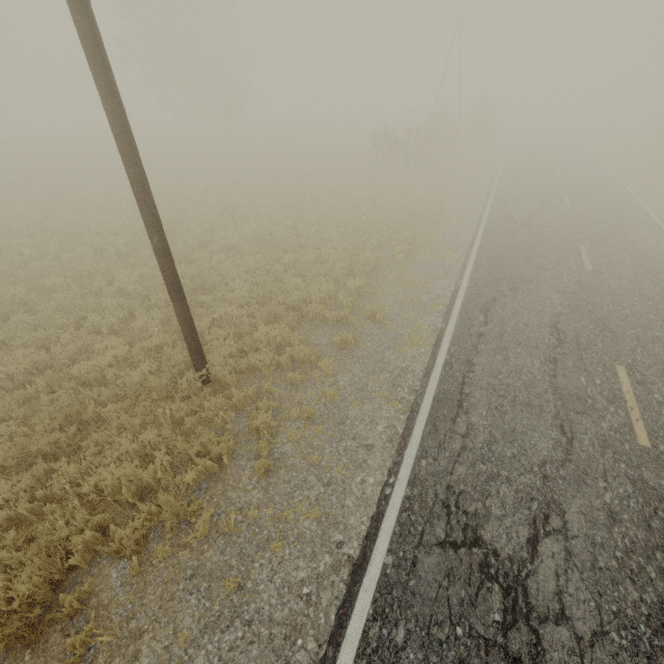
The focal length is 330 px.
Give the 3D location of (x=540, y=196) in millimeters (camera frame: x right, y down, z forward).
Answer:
(11249, -7322, 17953)

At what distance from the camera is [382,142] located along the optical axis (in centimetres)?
2202

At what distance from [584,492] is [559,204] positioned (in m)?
16.5

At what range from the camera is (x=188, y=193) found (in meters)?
18.6

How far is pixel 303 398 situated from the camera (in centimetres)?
693

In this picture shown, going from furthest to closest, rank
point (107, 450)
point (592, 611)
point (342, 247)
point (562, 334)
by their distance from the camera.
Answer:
point (342, 247)
point (562, 334)
point (107, 450)
point (592, 611)

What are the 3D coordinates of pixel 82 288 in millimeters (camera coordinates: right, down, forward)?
(-7698, -1328, 10242)

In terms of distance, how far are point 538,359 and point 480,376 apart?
5.12 feet

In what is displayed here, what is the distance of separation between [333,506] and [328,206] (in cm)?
1494

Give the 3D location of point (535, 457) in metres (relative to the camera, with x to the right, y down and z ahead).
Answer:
(3.45, 2.12, 5.62)

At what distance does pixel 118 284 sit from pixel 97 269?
148 cm

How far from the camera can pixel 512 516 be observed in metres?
4.87

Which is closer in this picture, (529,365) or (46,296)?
(529,365)

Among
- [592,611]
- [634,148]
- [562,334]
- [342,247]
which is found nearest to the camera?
[592,611]

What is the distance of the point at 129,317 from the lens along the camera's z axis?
9.60 meters

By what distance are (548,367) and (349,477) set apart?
509 cm

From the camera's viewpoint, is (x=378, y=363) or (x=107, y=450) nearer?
(x=107, y=450)

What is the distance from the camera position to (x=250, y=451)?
5977mm

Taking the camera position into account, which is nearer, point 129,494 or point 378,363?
point 129,494

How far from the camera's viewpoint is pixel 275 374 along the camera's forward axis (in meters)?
7.58

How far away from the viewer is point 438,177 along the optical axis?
2122cm

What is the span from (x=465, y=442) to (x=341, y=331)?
411 centimetres

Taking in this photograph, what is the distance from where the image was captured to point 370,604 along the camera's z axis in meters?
4.11
